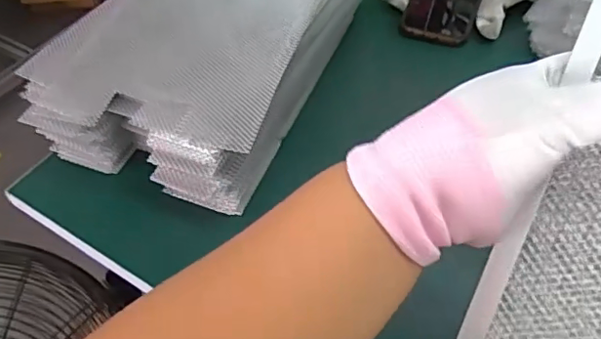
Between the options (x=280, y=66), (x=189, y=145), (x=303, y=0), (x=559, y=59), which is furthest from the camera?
(x=303, y=0)

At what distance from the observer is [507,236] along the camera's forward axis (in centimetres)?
26.7

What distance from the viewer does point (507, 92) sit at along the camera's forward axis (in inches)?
9.43

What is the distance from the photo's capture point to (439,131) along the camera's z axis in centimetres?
24.5

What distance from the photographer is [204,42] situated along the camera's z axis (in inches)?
21.87

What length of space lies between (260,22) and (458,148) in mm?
375

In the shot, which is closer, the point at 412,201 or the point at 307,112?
the point at 412,201

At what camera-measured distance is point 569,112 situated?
0.746 feet

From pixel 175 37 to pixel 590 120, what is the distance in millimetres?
428

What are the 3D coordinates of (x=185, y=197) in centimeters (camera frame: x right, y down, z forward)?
(-10.4, 2.5, 50.3)

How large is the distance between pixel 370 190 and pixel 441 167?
31 mm

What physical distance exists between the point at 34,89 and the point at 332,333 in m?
0.39

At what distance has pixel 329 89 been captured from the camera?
0.62 m

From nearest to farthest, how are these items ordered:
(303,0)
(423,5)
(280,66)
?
1. (280,66)
2. (303,0)
3. (423,5)

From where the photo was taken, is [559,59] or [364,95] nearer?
[559,59]

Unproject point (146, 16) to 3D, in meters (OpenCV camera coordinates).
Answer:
(-0.162, -0.161, 0.582)

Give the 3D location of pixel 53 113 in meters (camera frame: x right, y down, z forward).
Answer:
(-0.220, -0.050, 0.486)

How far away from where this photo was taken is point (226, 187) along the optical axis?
497 millimetres

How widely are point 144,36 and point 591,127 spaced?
447 mm

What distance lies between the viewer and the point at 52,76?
519 millimetres

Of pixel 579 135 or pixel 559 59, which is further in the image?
pixel 559 59

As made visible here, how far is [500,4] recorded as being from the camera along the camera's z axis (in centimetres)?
68.5
